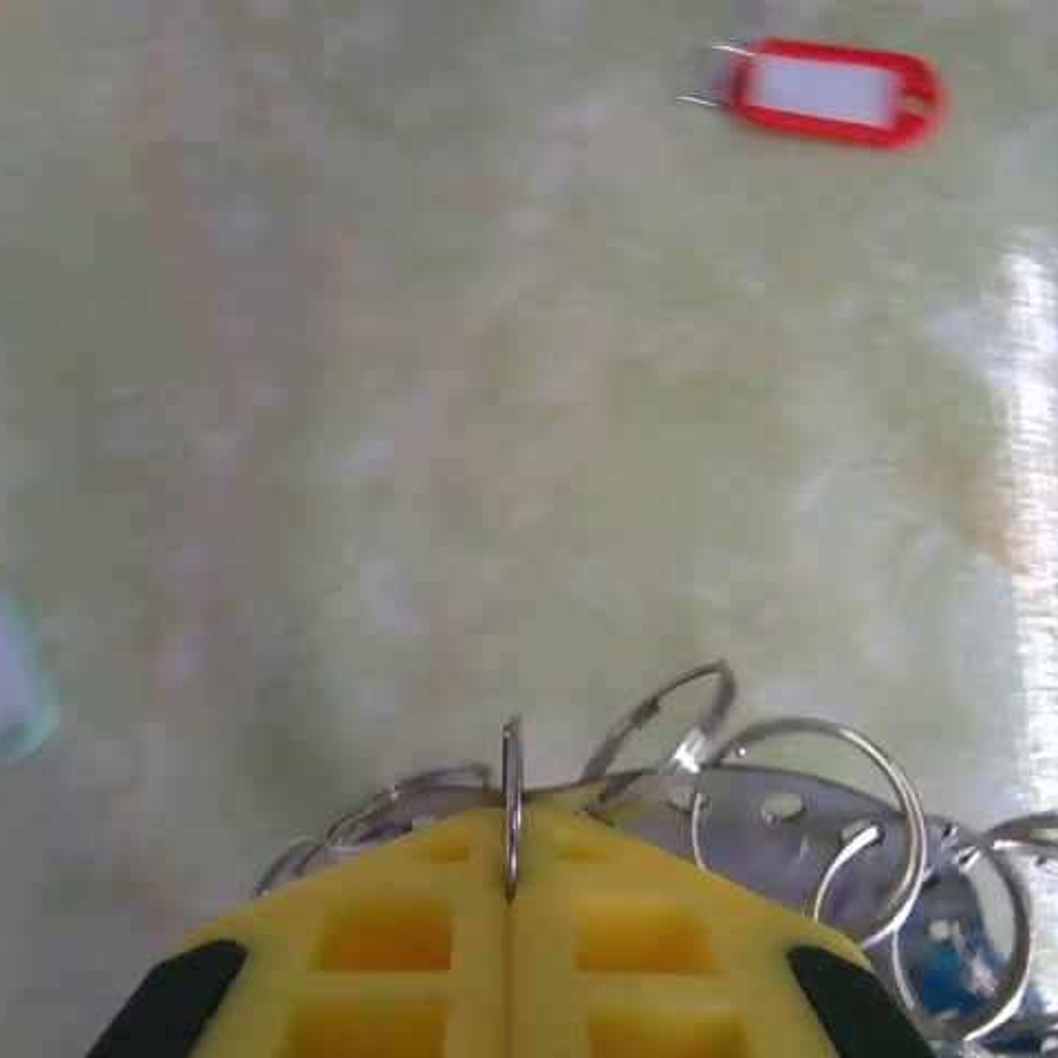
What's the real length of the red key tag, longest dimension? [millimeters] Use a full sentence.
The longest side of the red key tag is approximately 49 mm.
Does a 37 mm opening suffice to grasp the red key tag across its width? Write 1 for yes and 0 for no.
1
